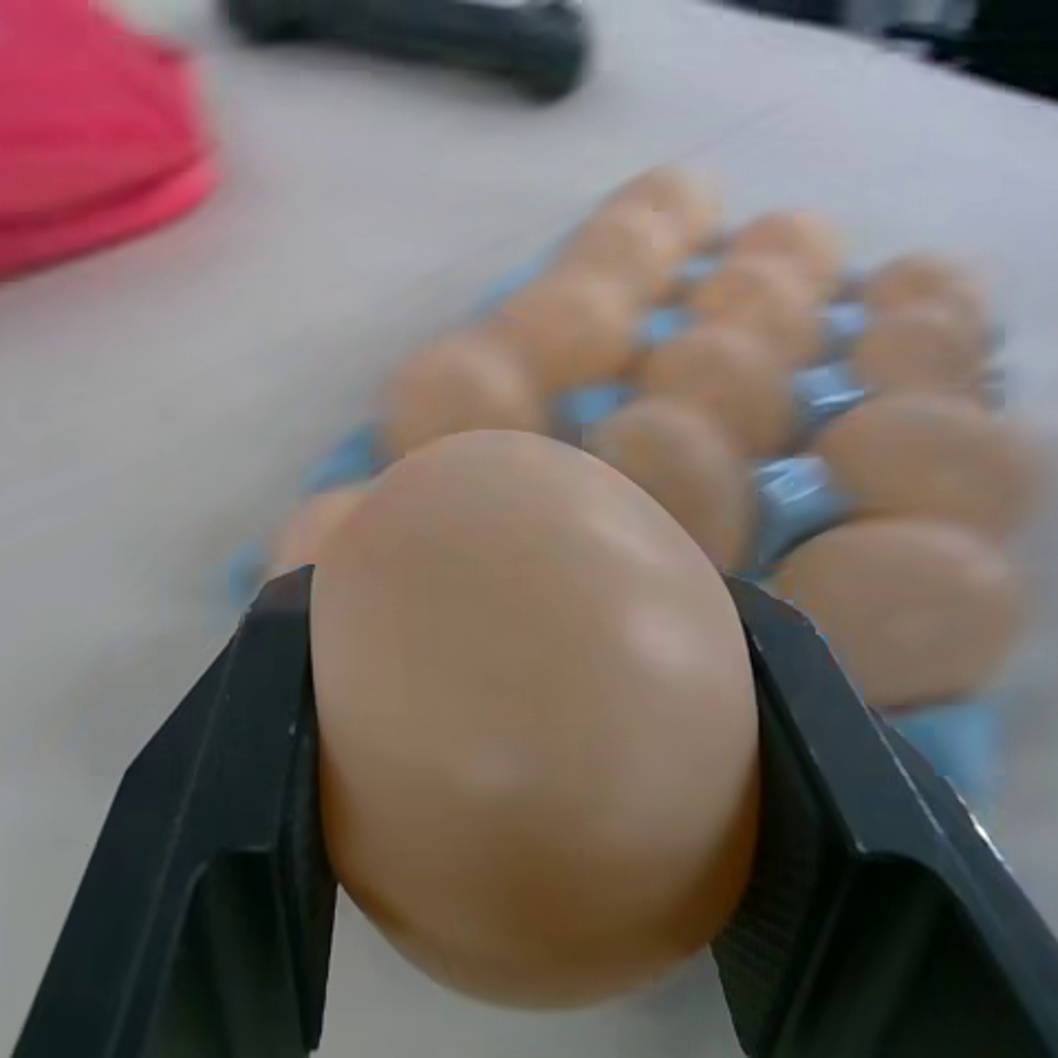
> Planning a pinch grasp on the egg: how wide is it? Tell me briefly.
I'd estimate 3.4 cm.
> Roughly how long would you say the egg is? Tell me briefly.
That's around 4.8 cm.
